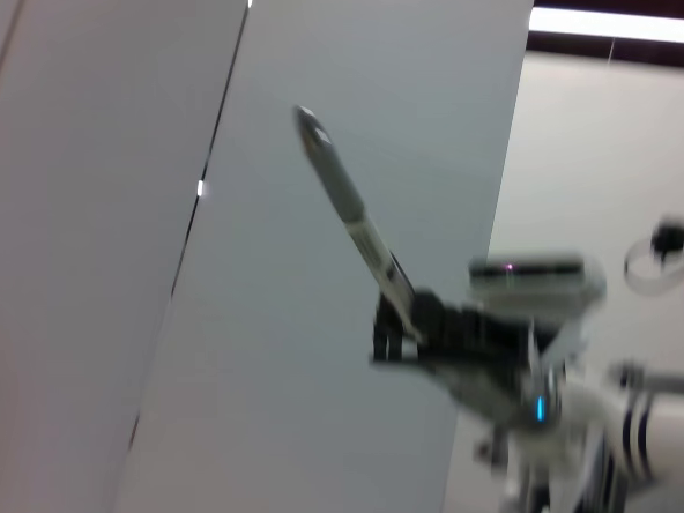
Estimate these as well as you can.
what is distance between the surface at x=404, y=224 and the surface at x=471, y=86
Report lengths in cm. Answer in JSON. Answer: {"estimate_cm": 22.7}
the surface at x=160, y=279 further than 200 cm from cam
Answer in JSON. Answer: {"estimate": false}
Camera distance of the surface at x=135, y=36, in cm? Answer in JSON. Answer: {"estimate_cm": 74.2}
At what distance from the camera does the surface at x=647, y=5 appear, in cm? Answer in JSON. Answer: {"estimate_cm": 467.0}
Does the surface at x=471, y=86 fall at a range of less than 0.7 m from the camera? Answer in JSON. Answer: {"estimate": false}
